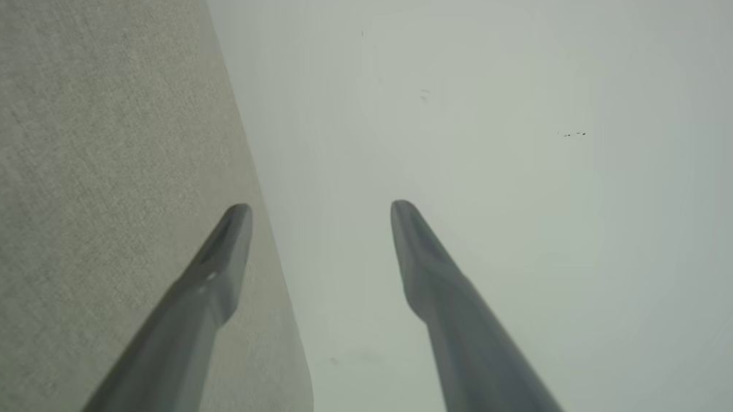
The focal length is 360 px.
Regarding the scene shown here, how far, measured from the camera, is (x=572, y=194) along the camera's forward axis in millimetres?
689

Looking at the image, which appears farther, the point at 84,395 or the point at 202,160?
the point at 202,160

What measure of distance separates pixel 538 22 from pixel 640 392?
43.32 inches

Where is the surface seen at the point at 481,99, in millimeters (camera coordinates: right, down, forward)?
(186, -175, 581)

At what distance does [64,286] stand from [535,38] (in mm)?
618

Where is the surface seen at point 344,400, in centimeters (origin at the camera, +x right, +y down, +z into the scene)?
(-7.1, 60.6, 112.4)

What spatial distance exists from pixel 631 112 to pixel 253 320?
66.2 cm

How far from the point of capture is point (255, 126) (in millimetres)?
591

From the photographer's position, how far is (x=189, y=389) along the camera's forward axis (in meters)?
0.064

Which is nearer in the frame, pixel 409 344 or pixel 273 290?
pixel 273 290

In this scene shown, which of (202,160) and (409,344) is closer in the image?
(202,160)

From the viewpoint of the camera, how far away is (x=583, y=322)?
91.0cm

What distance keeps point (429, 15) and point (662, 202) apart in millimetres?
582

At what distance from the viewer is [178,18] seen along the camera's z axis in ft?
0.835

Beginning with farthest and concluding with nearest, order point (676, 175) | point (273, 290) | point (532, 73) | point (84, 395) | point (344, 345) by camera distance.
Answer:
point (344, 345) > point (676, 175) > point (532, 73) > point (273, 290) > point (84, 395)

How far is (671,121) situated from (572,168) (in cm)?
17.0

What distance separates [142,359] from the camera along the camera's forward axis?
0.193 feet

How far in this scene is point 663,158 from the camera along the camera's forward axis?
650 millimetres

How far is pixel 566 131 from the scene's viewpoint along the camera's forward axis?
2.023 feet

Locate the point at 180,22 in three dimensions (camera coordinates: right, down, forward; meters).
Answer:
(-0.146, -0.144, 0.256)

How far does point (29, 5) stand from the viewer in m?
0.130

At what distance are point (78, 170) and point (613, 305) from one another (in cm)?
104.8

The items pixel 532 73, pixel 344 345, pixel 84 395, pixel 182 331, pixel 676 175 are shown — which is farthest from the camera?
pixel 344 345
